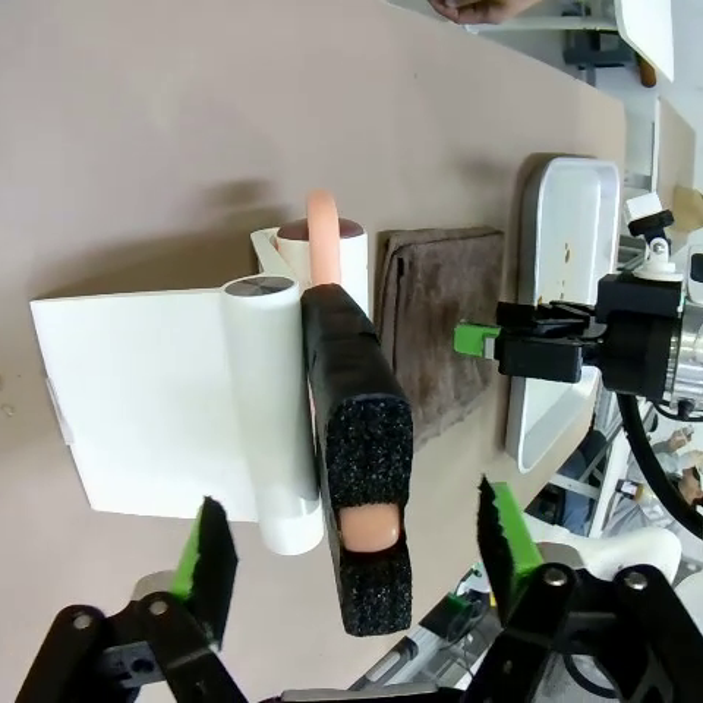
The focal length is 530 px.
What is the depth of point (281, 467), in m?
0.184
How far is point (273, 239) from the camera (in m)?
0.246
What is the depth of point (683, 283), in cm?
31.1
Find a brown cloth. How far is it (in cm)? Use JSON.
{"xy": [441, 274], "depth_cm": 37.9}
